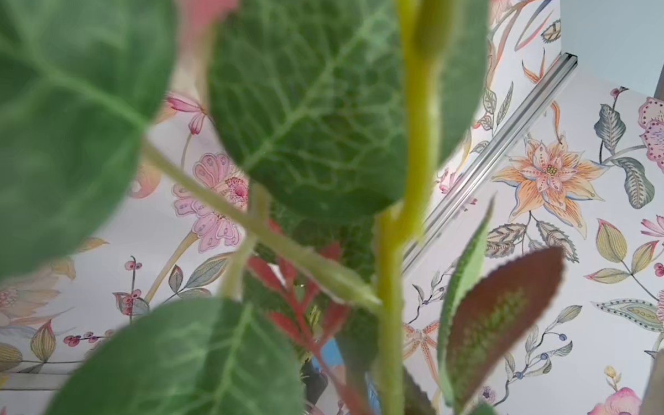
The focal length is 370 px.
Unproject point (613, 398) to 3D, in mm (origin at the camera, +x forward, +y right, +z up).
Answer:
(606, 484, -307)

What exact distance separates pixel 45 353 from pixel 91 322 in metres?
0.06

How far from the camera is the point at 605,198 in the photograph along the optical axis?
2.374ft

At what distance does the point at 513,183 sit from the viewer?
0.83 m

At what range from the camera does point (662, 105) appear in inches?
28.85

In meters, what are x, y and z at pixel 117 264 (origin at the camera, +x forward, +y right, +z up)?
(0.454, -0.256, -0.066)

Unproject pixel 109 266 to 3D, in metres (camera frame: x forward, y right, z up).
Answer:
(0.448, -0.262, -0.066)

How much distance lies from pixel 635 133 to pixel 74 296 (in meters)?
0.99

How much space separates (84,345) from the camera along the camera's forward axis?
0.48 m

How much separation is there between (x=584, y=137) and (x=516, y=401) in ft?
1.75

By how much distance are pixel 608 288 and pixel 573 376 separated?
0.17m

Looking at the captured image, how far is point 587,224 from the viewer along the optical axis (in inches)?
28.47

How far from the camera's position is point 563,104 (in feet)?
2.74

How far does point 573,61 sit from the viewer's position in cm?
83.5

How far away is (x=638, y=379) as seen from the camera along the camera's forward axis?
0.60 m

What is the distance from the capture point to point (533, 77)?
0.82 meters
